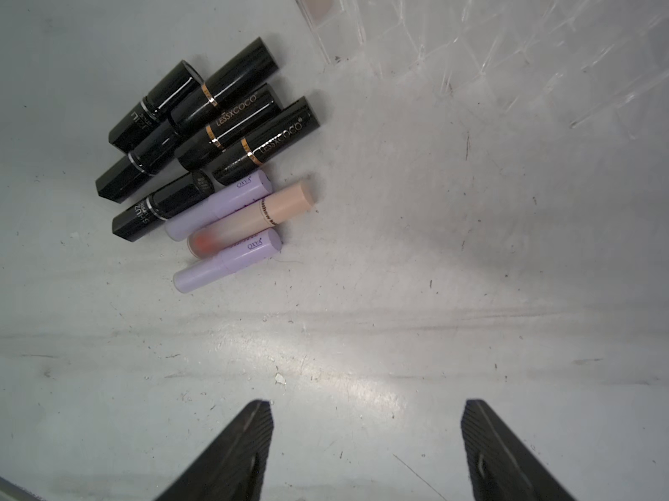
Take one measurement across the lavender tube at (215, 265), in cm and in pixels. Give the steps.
Real size ≈ 8.5 cm
Edges: (174, 284), (279, 238)
Size in the image = √((279 − 174)² + (284 − 238)²) = 115 px
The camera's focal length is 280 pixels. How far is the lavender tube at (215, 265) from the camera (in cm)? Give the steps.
Depth = focal length × real size / size in the image = 280 × 8.5 / 115 = 20.7 cm
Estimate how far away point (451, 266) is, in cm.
19.0
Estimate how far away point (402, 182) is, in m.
0.192
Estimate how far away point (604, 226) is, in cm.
17.4
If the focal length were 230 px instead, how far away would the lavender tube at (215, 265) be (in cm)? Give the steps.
Depth = focal length × real size / size in the image = 230 × 8.5 / 115 = 17.0 cm
